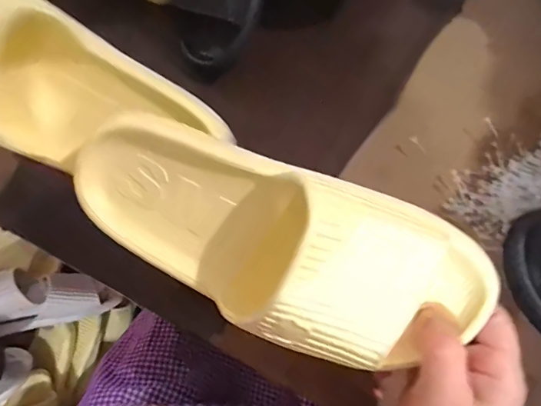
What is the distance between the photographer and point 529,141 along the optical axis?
42.6 cm

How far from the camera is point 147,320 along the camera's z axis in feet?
2.019

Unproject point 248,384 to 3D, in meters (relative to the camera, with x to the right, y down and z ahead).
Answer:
(-0.026, 0.216, 0.541)

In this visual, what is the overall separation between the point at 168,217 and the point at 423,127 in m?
0.272

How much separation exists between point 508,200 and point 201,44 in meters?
0.316

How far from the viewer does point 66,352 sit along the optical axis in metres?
0.813

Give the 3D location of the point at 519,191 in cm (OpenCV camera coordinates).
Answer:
(20.9, -1.0, 38.9)

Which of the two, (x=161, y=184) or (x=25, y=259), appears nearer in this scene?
(x=161, y=184)

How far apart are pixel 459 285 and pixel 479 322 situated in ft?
0.107

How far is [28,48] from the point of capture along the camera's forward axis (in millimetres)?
285

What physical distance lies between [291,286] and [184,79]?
314 mm

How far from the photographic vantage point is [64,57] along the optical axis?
29.6 cm

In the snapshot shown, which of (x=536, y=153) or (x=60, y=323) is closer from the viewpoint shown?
(x=536, y=153)

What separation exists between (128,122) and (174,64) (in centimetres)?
22.7

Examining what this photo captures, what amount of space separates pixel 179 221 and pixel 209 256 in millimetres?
29

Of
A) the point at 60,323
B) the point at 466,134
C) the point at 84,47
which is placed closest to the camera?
the point at 84,47

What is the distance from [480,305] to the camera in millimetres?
262

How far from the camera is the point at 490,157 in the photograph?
0.423 m

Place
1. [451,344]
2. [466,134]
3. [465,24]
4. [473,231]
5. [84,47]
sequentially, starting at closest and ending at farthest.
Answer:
[451,344]
[84,47]
[473,231]
[466,134]
[465,24]

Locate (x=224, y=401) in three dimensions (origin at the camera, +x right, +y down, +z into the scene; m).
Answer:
(-0.053, 0.228, 0.519)

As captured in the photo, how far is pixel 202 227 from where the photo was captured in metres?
0.281

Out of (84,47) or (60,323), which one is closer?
(84,47)

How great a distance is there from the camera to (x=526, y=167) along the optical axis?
395 millimetres
